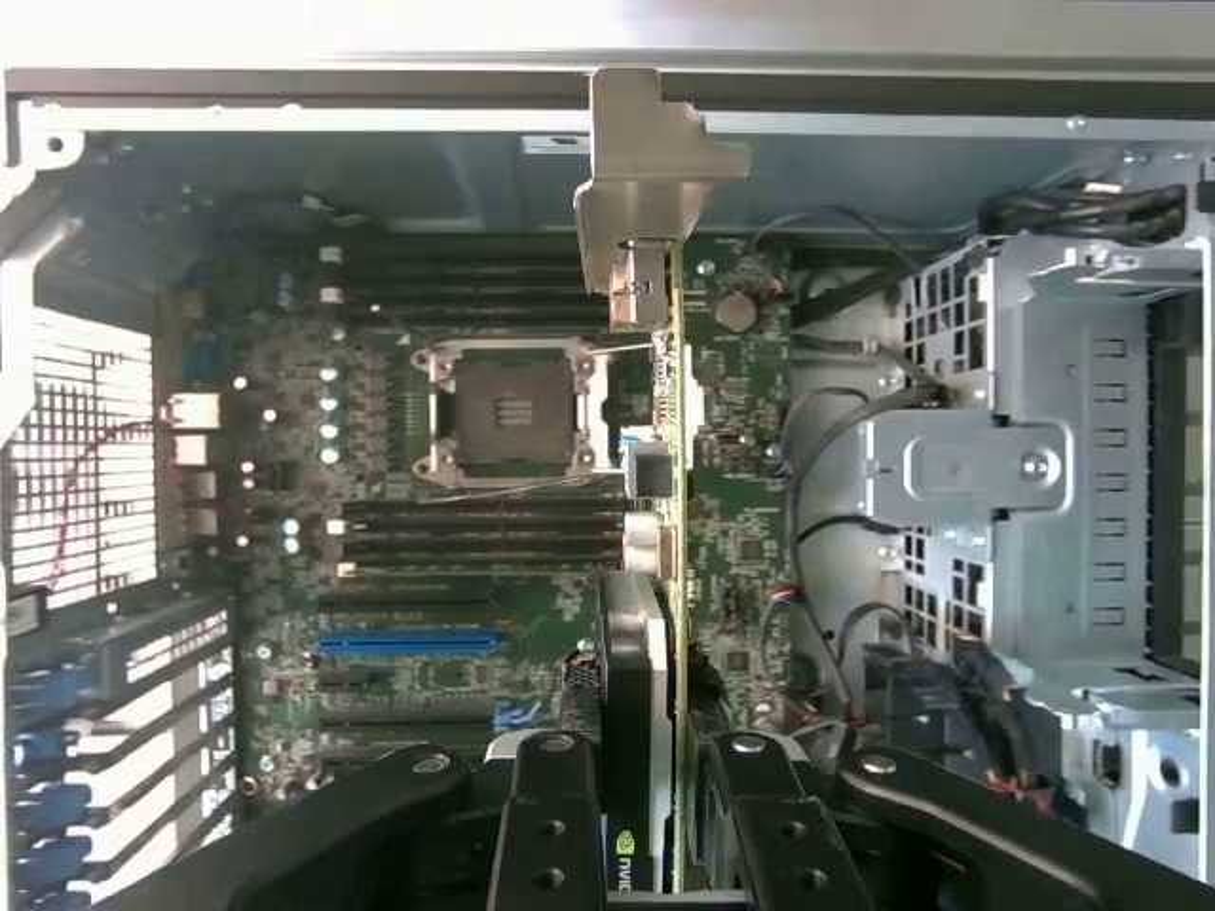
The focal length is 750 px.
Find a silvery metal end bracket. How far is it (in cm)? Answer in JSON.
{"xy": [655, 160], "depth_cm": 12.4}
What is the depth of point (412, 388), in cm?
38.1
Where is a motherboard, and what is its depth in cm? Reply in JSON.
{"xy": [437, 409], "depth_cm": 37.7}
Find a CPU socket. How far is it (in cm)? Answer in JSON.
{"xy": [517, 403], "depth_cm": 38.2}
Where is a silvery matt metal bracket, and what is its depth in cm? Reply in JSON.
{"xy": [942, 465], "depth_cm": 31.0}
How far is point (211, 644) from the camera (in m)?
0.35
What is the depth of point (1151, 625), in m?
0.32
